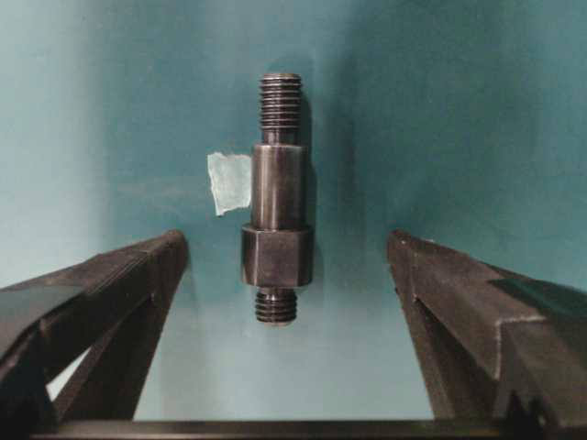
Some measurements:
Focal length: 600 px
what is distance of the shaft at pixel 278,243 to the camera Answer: Approx. 14.4 centimeters.
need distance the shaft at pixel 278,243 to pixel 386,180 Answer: Approx. 3.4 centimeters.
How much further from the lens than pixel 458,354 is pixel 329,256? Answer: Approx. 3.9 centimeters.
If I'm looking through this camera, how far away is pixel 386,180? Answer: Approx. 15.5 centimeters.
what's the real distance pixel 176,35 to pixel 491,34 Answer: Approx. 7.8 centimeters.
